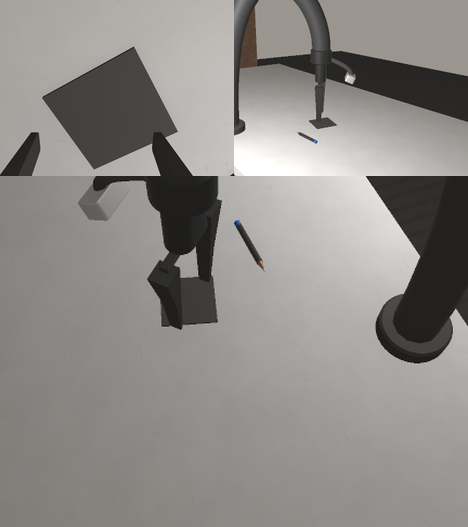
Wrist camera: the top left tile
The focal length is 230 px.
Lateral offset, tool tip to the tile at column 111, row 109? 1.0 cm right
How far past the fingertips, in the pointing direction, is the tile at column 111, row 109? 1.5 cm
